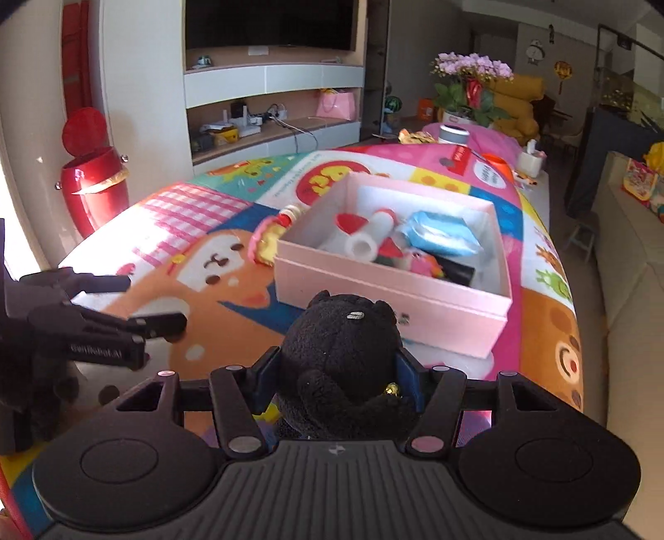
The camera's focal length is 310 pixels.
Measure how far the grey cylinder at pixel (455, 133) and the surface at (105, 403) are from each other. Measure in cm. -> 68.6 centimetres
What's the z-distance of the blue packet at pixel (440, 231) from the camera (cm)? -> 28.6 centimetres
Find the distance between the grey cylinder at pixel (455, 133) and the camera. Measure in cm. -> 54.5 centimetres
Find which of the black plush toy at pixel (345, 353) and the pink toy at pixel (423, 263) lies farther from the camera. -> the pink toy
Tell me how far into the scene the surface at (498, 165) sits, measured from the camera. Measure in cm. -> 71.7 centimetres
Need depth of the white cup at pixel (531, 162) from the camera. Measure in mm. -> 1045 millimetres
